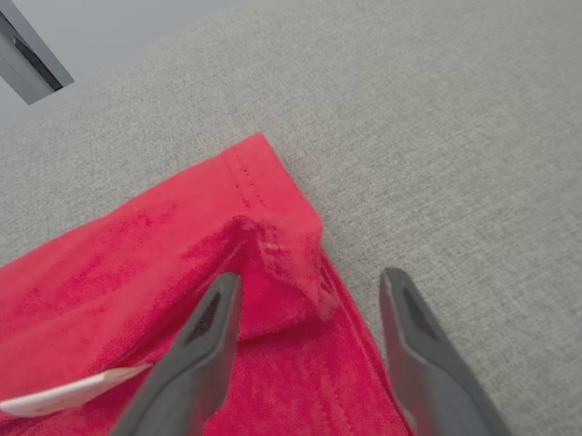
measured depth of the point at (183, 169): 19.0 centimetres
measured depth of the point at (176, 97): 23.4 centimetres
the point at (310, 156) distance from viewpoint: 17.3 centimetres
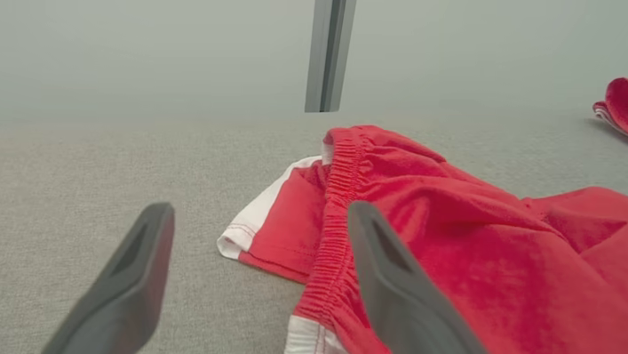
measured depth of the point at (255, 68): 73.0 centimetres
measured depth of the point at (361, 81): 80.5 centimetres
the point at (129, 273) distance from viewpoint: 7.8 centimetres
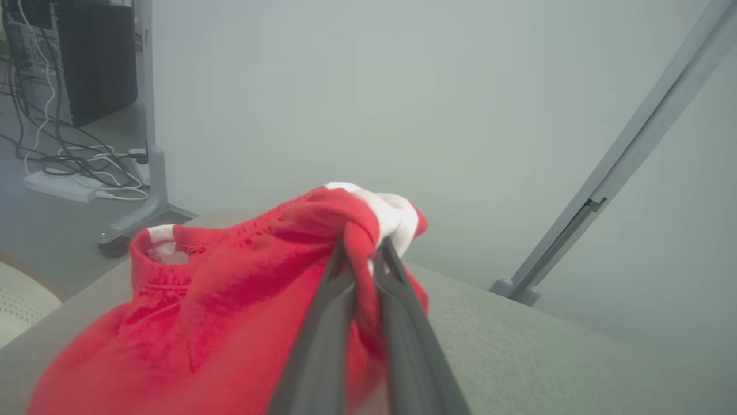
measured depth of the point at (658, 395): 31.5 centimetres
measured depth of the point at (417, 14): 47.5 centimetres
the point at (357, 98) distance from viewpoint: 55.7 centimetres
